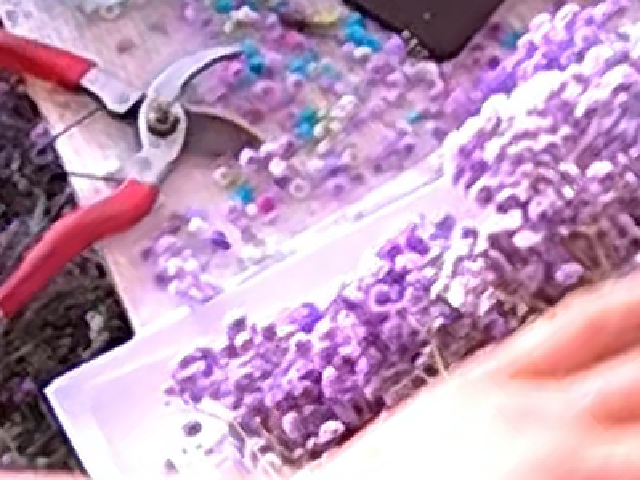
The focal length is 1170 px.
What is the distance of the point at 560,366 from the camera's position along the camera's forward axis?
1.000ft

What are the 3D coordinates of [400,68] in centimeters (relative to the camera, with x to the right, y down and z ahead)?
(4.1, -8.9, 61.5)

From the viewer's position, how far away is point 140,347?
52.8 cm

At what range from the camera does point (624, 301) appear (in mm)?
306

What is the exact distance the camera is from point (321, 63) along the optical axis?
24.30 inches

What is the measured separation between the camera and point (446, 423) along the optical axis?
300 millimetres

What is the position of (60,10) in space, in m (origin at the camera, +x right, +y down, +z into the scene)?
(-0.141, -0.125, 0.624)

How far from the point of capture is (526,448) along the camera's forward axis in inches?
11.13

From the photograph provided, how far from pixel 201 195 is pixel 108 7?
0.120 meters

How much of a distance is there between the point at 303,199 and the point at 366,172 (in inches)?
1.39

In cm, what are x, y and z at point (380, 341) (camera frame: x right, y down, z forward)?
(2.0, 3.5, 41.1)

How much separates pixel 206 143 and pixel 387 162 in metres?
0.091

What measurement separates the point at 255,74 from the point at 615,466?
374 millimetres

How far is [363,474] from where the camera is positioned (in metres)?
0.302

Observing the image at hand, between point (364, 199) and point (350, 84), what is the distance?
0.068 meters

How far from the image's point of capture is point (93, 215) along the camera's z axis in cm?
55.4

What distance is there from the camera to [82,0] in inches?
23.96
